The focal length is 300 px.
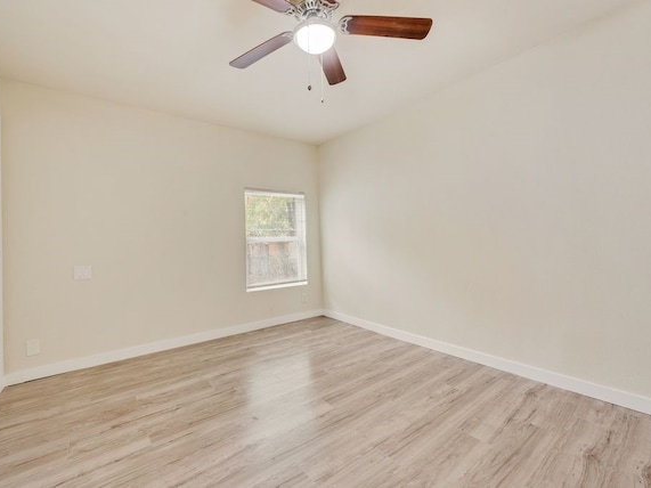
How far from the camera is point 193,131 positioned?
3.51 meters

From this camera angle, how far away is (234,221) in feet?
12.5

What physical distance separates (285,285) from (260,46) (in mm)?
3059

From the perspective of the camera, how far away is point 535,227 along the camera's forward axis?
96.8 inches

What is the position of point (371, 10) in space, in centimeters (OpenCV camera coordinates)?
(29, -150, 195)

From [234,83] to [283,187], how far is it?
1.66 metres

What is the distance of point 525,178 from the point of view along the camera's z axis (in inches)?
98.7

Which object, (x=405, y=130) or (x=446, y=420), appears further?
(x=405, y=130)

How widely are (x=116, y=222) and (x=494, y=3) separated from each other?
362cm

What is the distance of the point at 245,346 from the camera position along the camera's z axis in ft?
11.1

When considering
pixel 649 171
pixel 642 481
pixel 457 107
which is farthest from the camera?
pixel 457 107

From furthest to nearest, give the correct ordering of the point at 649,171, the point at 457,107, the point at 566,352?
the point at 457,107 > the point at 566,352 > the point at 649,171

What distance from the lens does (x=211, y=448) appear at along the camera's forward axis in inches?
68.2

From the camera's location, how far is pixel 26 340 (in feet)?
8.52

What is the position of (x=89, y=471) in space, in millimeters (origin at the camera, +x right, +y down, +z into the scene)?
(-1236, 1189, 1560)

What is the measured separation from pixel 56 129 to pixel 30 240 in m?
1.04

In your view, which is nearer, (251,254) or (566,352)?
(566,352)

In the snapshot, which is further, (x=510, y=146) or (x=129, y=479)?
(x=510, y=146)

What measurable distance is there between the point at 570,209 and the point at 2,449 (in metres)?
4.02

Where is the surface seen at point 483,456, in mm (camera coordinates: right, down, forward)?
(853, 1149, 1652)

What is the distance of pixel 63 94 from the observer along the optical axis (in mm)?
2783

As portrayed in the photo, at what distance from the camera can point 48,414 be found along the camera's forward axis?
6.88ft

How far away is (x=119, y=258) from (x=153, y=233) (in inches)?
16.0
